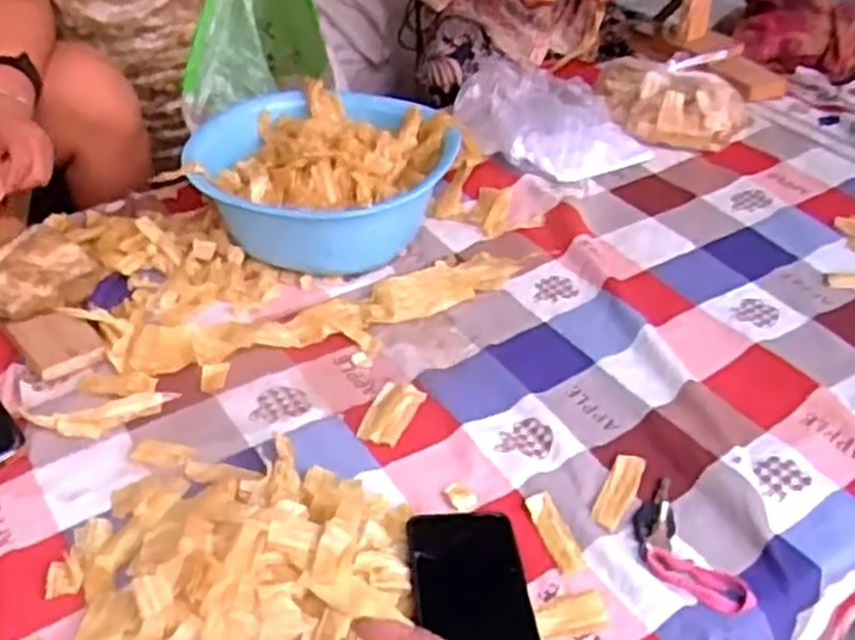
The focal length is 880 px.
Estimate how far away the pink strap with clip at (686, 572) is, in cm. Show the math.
Edges: (659, 480), (754, 607)
Real span ~ 11.3 cm
Span in pixels = sqrt((754 - 659)**2 + (607 - 480)**2) = 159 px
Depth = focal length * real span / span in pixels = 880 * 11.3 / 159 = 62.5 cm
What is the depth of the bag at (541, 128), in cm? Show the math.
Edges: (461, 85), (651, 158)
Real span ~ 25.3 cm
Span in pixels = sqrt((651 - 461)**2 + (158 - 85)**2) = 204 px
Depth = focal length * real span / span in pixels = 880 * 25.3 / 204 = 109.1 cm
